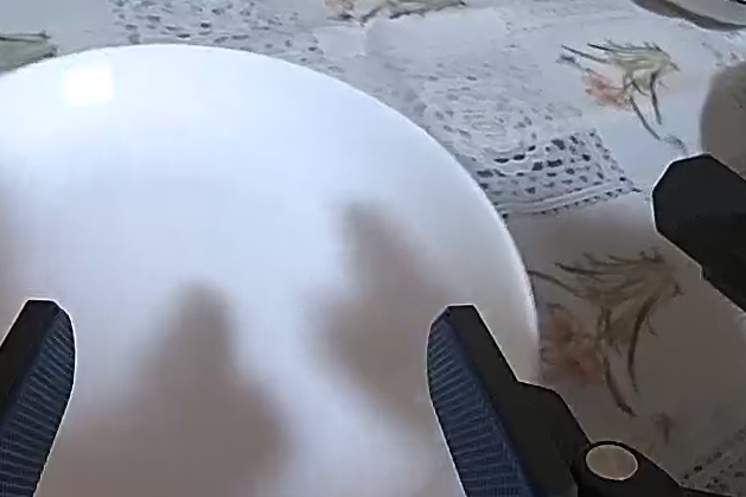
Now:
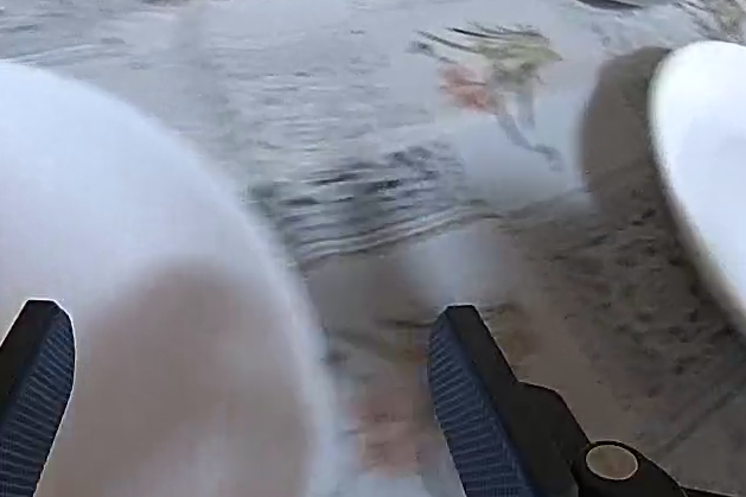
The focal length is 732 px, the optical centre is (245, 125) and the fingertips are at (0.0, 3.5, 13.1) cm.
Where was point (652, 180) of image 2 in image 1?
out of view
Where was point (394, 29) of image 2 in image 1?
[543, 44]
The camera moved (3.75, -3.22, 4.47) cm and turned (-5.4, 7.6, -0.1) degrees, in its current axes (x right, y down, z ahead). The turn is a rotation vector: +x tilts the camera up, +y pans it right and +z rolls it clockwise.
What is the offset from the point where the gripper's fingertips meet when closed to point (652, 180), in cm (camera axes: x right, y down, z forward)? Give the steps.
Match in image 1: out of view, so can't triangulate
Depth by eye ≈ 27.5 cm
Right of the camera ≈ 17.2 cm
Down from the camera ≈ 2.3 cm
Offset = (right, down, depth) − fingertips = (17.2, 2.3, 27.5) − (0.0, 3.5, 13.1) = (17.2, -1.2, 14.4) cm
Would closing now pinch that exact spot? no
